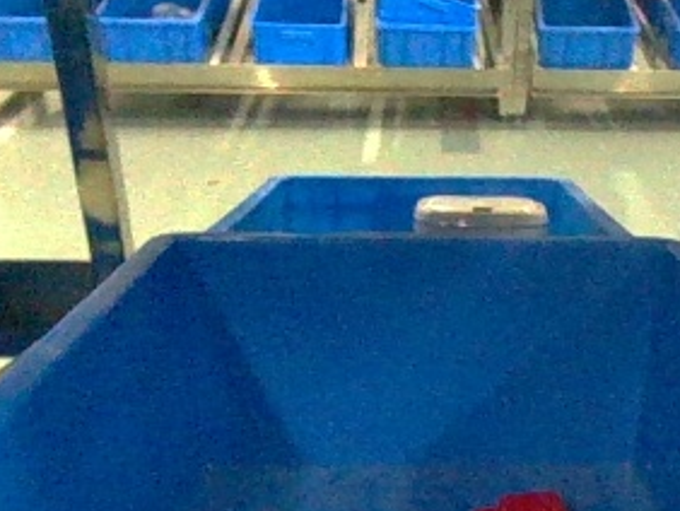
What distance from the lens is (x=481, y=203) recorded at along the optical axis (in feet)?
3.119

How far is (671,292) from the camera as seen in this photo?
0.612 metres

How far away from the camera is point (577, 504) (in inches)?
24.69

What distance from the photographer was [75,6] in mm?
1013

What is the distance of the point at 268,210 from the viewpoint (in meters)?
0.993
